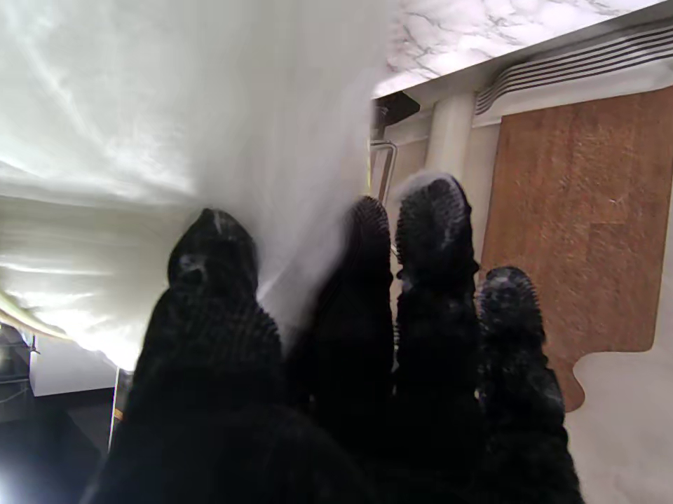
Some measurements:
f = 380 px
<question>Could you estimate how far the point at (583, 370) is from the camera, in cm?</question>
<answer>Close to 34.4 centimeters.</answer>
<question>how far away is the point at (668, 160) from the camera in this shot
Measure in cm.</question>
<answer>Approximately 31.7 centimeters.</answer>
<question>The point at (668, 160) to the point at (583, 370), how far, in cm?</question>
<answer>I get 20.0 centimeters.</answer>
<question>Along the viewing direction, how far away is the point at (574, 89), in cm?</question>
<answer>About 37.9 centimeters from the camera.</answer>
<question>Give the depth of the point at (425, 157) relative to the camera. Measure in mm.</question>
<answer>Roughly 501 millimeters from the viewpoint.</answer>
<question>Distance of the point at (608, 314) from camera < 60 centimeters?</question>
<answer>yep</answer>
